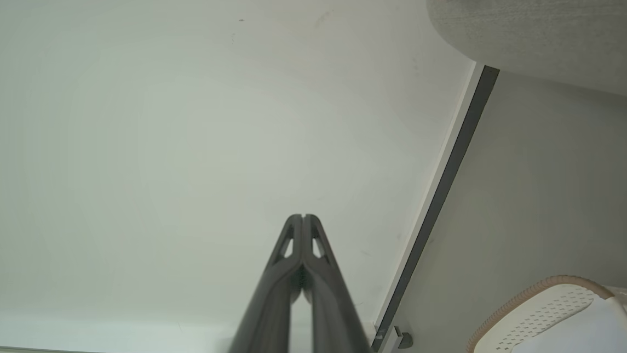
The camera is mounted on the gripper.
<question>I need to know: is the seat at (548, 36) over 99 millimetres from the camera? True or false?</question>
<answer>true</answer>
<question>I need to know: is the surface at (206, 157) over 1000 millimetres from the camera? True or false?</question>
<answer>false</answer>
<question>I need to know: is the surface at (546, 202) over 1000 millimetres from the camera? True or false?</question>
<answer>false</answer>
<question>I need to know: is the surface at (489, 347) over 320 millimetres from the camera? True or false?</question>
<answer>true</answer>
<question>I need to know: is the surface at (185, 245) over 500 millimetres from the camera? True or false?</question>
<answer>true</answer>
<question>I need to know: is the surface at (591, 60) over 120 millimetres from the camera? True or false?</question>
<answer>true</answer>
